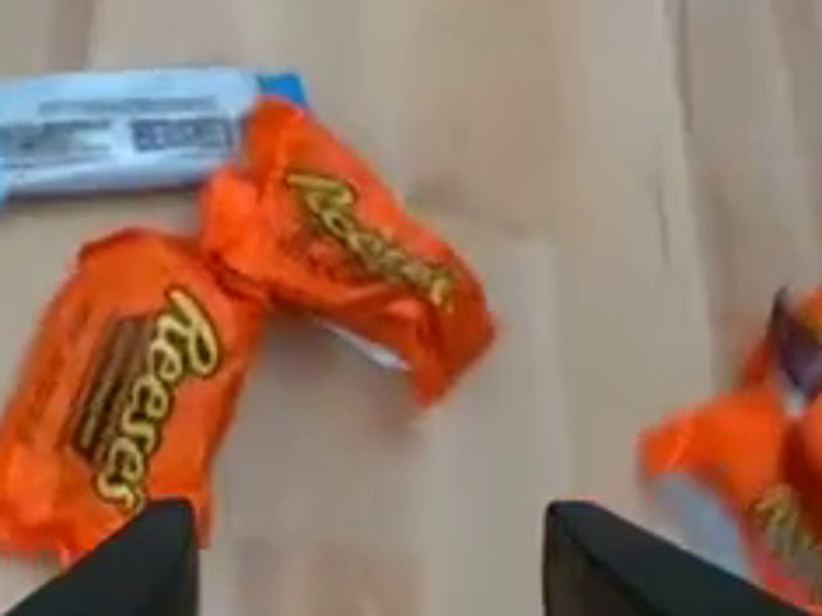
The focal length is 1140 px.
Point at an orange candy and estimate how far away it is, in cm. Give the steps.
Pixel: (313, 232)
Edges: (234, 165), (483, 352)
Size in pixels = √((483 − 234)² + (352 − 165)²) = 311 px
Actual size ≈ 7.5 cm
Distance = focal length × actual size / size in pixels = 1140 × 7.5 / 311 = 27.5 cm
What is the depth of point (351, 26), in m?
0.32
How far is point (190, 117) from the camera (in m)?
0.28
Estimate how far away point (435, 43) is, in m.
0.33
